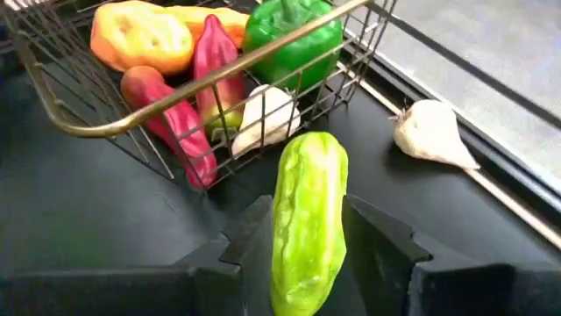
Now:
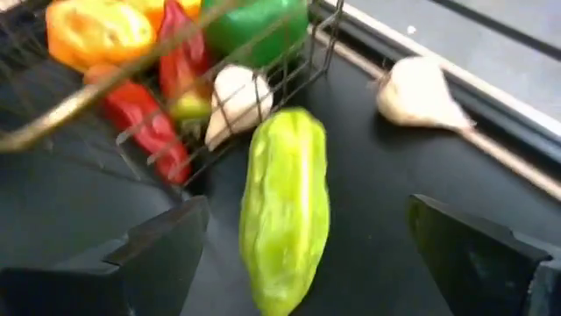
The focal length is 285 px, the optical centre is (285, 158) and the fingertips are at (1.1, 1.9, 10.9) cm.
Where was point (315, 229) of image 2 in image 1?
[338, 243]
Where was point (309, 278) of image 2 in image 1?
[327, 290]
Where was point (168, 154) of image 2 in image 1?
[201, 158]
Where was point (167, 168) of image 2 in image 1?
[199, 171]
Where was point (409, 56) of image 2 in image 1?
[428, 99]
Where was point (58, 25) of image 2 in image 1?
[106, 24]
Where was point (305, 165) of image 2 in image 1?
[332, 183]
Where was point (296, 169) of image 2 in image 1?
[325, 186]
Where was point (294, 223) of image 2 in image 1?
[321, 236]
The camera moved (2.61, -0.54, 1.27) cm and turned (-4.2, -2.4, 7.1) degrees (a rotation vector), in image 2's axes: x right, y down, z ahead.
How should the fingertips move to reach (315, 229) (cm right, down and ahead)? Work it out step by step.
Same point in image 1: (338, 243)
Lens distortion: small
Without the rotation = (338, 243) rotated by (4.2, 2.4, -7.1) degrees = (358, 214)
Parallax in x = 358 − 315 = 43 px
Pixels from centre = 358 − 285 = 73 px
Depth = (focal length × move right − pixels from centre × move ahead) / parallax = (285 × 2.61 − 73 × 1.27) / 43 = (743.85 − 92.71) / 43 = 651.14 / 43 = 15.1 cm
Right of the camera = (x − centre x) × depth / focal length = (315 − 285) × 15.1 / 285 = 1.6 cm
Down from the camera = (y − centre y) × depth / focal length = (229 − 158) × 15.1 / 285 = 3.8 cm
From the fingertips = (right, down, depth) − fingertips = (1.6, 3.8, 15.1) − (1.1, 1.9, 10.9) = (0.5, 1.9, 4.2) cm
If I closed now, would that point be between the fingertips? no
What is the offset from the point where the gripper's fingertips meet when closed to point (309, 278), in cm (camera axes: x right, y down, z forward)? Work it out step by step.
Same point in image 1: (327, 290)
Lens distortion: small
Without the rotation = (327, 290) rotated by (4.2, 2.4, -7.1) degrees = (352, 260)
Parallax in x = 352 − 309 = 43 px
Pixels from centre = 352 − 285 = 67 px
Depth = (focal length × move right − pixels from centre × move ahead) / parallax = (285 × 2.61 − 67 × 1.27) / 43 = (743.85 − 85.09) / 43 = 658.76 / 43 = 15.3 cm
Right of the camera = (x − centre x) × depth / focal length = (309 − 285) × 15.3 / 285 = 1.3 cm
Down from the camera = (y − centre y) × depth / focal length = (278 − 158) × 15.3 / 285 = 6.4 cm
From the fingertips = (right, down, depth) − fingertips = (1.3, 6.4, 15.3) − (1.1, 1.9, 10.9) = (0.2, 4.5, 4.4) cm
If I closed now, would that point be between the fingertips? no
